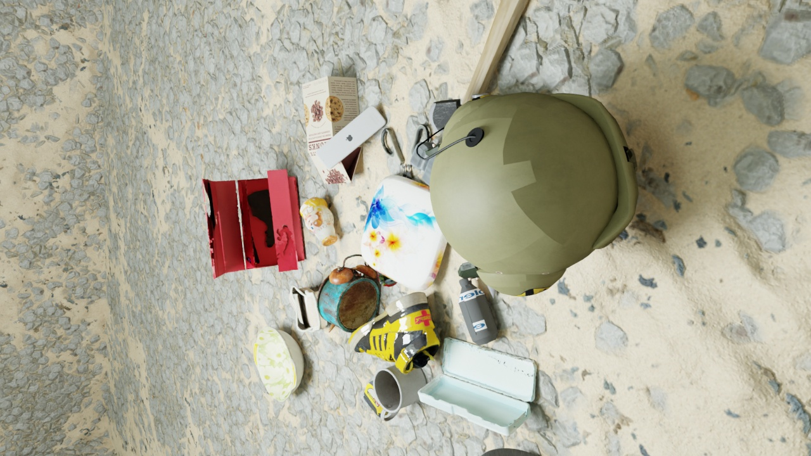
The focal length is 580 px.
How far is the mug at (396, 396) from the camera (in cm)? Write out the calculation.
Edge pixels: (372, 382), (427, 382)
Physical size ≈ 10.4 cm
Size in pixels = 427 − 372 = 55 px
Distance from the camera = focal length × physical size ÷ size in pixels = 580 × 10.4 ÷ 55 = 109.7 cm
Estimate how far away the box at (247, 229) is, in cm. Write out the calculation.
Edge pixels: (270, 170), (282, 271)
Physical size ≈ 22.4 cm
Size in pixels = √((282 − 270)² + (271 − 170)²) = 102 px
Distance from the camera = focal length × physical size ÷ size in pixels = 580 × 22.4 ÷ 102 = 127.4 cm
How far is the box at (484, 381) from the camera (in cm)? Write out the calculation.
Edge pixels: (441, 361), (535, 399)
Physical size ≈ 16.5 cm
Size in pixels = √((535 − 441)² + (399 − 361)²) = 101 px
Distance from the camera = focal length × physical size ÷ size in pixels = 580 × 16.5 ÷ 101 = 94.8 cm
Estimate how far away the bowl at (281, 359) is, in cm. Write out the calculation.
Edge pixels: (263, 328), (288, 397)
Physical size ≈ 18.7 cm
Size in pixels = √((288 − 263)² + (397 − 328)²) = 73 px
Distance from the camera = focal length × physical size ÷ size in pixels = 580 × 18.7 ÷ 73 = 148.6 cm
